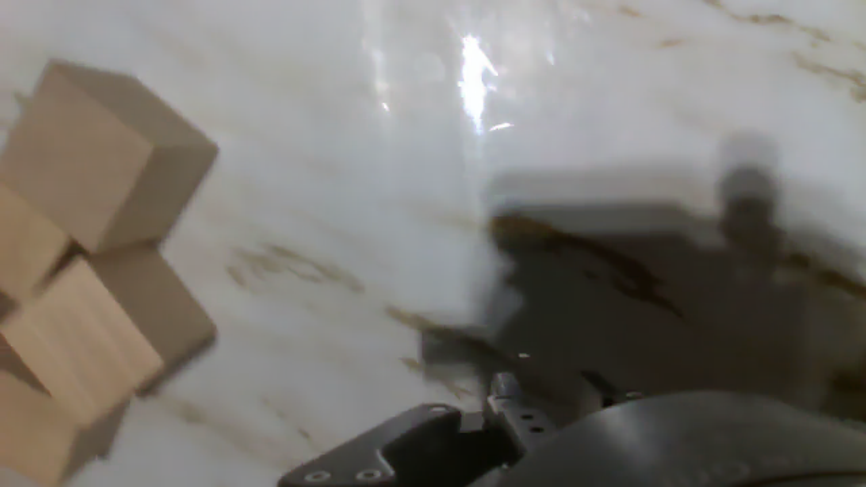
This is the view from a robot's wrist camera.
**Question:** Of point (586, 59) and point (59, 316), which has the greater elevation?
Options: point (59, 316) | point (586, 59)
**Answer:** point (59, 316)

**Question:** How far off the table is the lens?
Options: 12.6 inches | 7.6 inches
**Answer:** 12.6 inches

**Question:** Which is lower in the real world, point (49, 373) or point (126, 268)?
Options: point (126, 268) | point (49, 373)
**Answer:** point (126, 268)

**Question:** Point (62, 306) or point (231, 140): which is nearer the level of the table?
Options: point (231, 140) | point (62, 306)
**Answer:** point (231, 140)

